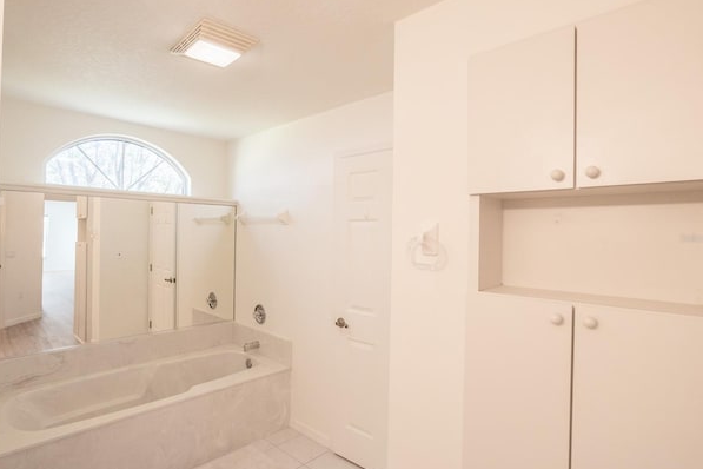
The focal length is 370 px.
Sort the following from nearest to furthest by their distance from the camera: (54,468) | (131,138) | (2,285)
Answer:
(54,468), (2,285), (131,138)

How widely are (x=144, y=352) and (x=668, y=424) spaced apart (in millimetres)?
3360

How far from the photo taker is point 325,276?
2814 mm

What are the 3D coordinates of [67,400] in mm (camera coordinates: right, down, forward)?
(-2041, 1190, 2634)

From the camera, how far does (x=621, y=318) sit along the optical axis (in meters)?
1.02

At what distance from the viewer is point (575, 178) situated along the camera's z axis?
43.1 inches

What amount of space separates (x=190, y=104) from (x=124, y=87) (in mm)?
434

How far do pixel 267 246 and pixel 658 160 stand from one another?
2837mm

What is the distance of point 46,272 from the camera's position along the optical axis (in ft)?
8.59

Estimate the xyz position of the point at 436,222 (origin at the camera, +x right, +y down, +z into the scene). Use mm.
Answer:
(334, -48, 1483)

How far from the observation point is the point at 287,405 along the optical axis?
3.06m

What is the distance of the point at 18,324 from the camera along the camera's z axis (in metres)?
2.49

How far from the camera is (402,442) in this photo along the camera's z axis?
1.58 metres

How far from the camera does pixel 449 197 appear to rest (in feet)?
4.76

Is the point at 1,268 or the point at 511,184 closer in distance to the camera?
the point at 511,184

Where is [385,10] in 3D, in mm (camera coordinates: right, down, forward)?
(140, -926, 1554)

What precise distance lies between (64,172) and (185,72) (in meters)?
1.67

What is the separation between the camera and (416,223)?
1.55 meters

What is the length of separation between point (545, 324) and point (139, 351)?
312 centimetres

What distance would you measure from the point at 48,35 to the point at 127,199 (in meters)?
1.55

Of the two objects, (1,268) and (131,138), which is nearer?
(1,268)

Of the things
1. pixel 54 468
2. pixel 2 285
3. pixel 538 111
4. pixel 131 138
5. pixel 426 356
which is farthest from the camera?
pixel 131 138

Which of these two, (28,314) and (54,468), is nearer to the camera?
(54,468)
